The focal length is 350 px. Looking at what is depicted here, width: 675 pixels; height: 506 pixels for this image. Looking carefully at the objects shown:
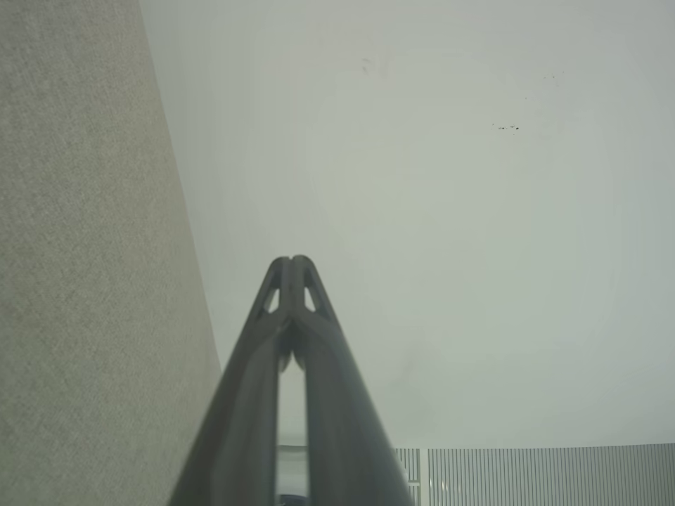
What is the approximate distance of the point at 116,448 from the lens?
232 mm

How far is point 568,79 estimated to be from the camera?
0.558 meters

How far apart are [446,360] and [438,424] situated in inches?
11.06

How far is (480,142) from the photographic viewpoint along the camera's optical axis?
24.01 inches

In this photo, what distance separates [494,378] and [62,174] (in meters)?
1.116

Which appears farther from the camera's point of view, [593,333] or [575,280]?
[593,333]

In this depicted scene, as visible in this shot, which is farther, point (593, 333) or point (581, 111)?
point (593, 333)

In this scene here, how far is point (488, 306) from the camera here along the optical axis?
85.8 centimetres

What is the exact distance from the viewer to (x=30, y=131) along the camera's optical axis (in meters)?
0.150

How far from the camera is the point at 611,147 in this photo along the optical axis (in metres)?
0.634

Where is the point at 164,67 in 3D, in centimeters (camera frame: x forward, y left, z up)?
(48.6, 26.3, 28.4)

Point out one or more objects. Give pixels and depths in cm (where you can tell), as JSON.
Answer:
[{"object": "wall", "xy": [453, 210], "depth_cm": 68.9}, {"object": "slatted panel", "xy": [560, 474]}]

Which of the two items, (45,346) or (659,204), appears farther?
(659,204)

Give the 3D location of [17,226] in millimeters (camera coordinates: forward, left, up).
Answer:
(146, 152, 12)

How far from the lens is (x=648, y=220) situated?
734mm

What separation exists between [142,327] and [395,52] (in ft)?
1.639

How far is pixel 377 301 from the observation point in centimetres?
82.4

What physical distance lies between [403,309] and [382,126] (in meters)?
0.447
